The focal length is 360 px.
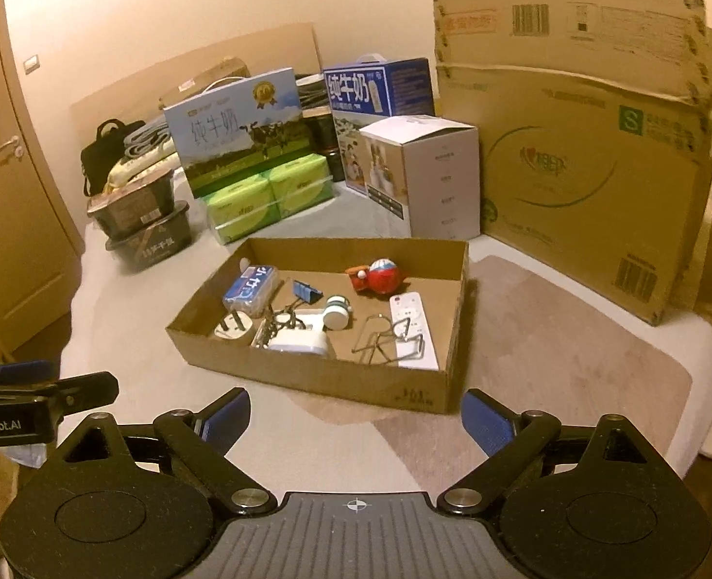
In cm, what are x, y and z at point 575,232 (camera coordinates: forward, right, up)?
(40.6, 28.5, 7.7)

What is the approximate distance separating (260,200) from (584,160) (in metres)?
0.567

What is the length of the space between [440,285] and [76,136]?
5.848 ft

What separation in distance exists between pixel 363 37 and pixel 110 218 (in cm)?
139.0

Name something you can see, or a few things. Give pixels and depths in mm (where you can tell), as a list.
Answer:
- white remote (413, 326): 405 mm
- wire rack (386, 344)
- white charger (301, 344): 342 mm

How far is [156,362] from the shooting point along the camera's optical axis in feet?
1.486

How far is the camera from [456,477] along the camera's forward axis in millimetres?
277

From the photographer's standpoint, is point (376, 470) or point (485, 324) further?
point (485, 324)

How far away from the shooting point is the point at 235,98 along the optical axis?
615 millimetres

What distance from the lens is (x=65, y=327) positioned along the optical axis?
148.9 centimetres

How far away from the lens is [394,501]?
0.182ft

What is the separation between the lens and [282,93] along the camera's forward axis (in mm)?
656

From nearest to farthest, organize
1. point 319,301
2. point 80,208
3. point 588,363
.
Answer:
point 588,363 < point 319,301 < point 80,208

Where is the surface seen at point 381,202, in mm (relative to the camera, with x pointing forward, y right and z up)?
(551, 40, 135)

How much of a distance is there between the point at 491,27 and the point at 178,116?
55.4 cm

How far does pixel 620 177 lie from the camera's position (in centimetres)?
31.2

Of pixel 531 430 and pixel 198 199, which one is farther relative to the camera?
pixel 198 199

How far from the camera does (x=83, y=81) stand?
113.7 centimetres
